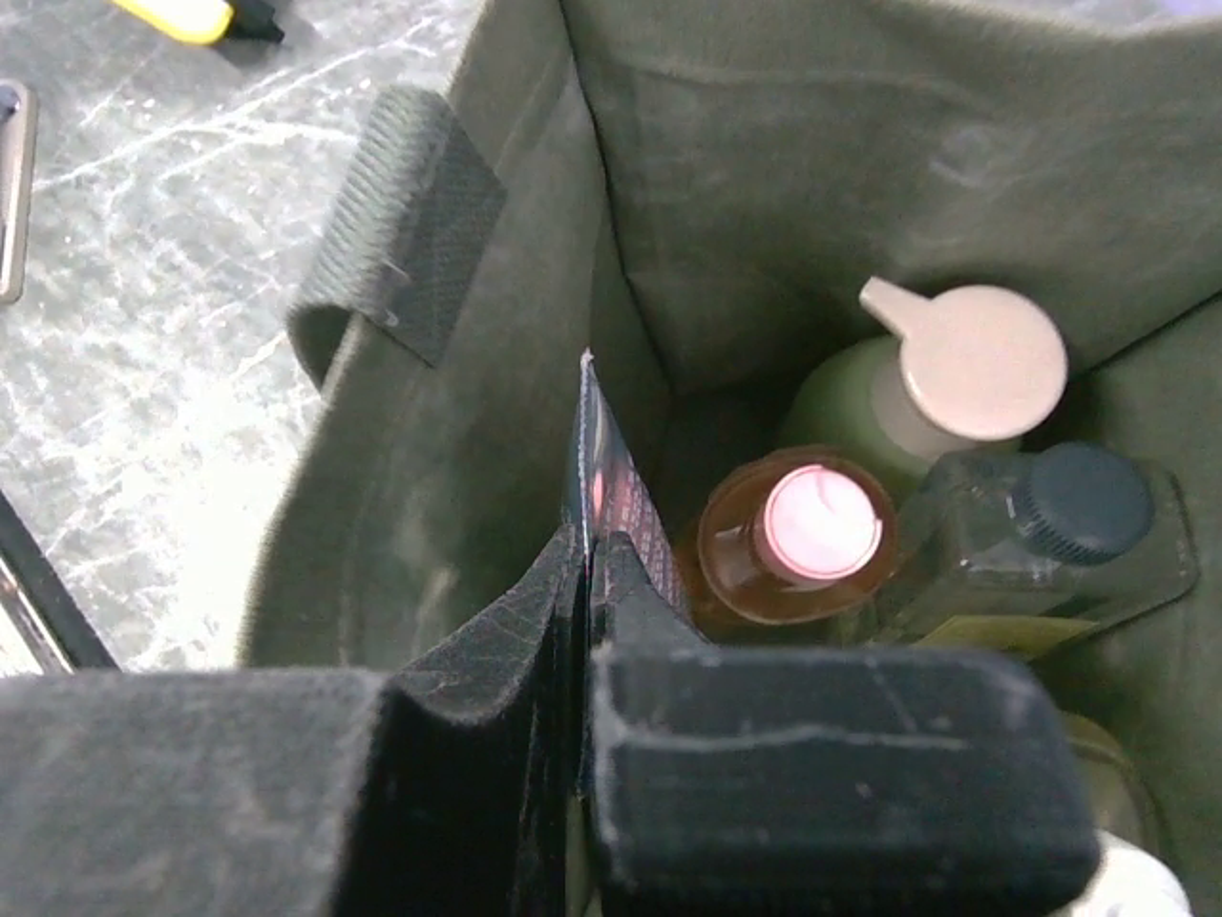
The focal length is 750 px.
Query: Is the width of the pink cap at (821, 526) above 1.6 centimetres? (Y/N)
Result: Y
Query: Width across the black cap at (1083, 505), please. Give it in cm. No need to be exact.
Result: I'd say 4 centimetres.
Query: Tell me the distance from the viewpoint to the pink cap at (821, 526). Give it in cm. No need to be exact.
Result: The pink cap at (821, 526) sits about 20 centimetres away.
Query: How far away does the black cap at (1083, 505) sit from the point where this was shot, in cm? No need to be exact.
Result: It's about 22 centimetres away.
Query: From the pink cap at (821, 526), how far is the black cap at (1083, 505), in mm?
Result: I'd say 84 millimetres.
